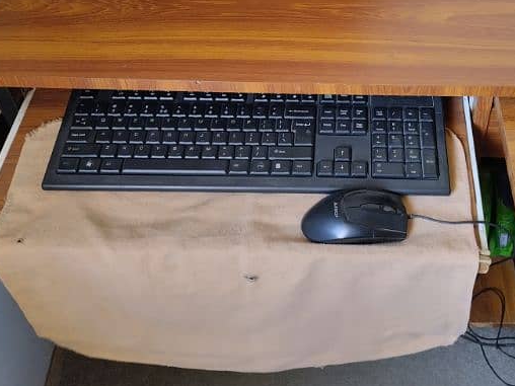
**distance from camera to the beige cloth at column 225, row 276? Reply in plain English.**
Around 1.105 metres.

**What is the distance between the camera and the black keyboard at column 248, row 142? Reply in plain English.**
Close to 1.145 metres.

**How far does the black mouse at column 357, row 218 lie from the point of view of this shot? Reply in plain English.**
The depth is 1.071 metres.

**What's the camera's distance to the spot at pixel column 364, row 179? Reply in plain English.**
I'd say 1.123 metres.

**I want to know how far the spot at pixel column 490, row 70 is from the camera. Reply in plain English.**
It's roughly 1.090 metres from the lens.

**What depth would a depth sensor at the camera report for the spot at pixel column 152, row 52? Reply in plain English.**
The depth is 1.099 metres.

